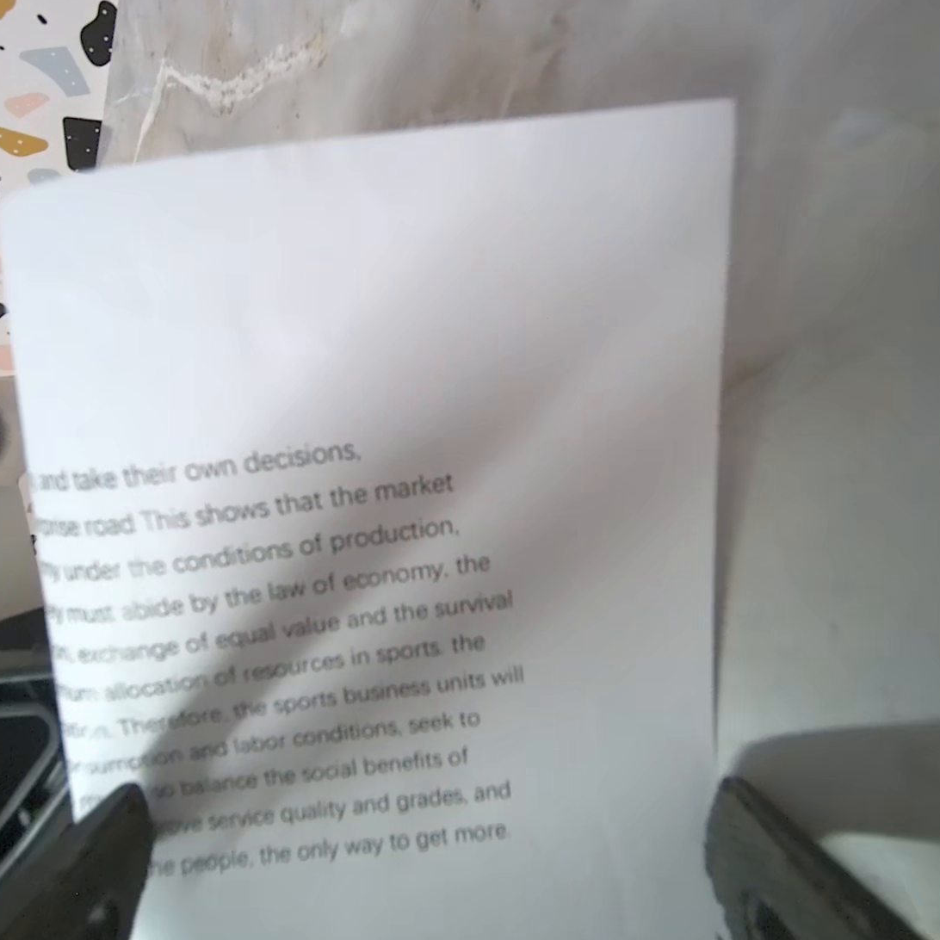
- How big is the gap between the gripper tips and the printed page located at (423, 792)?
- Roughly 0.3 centimetres.
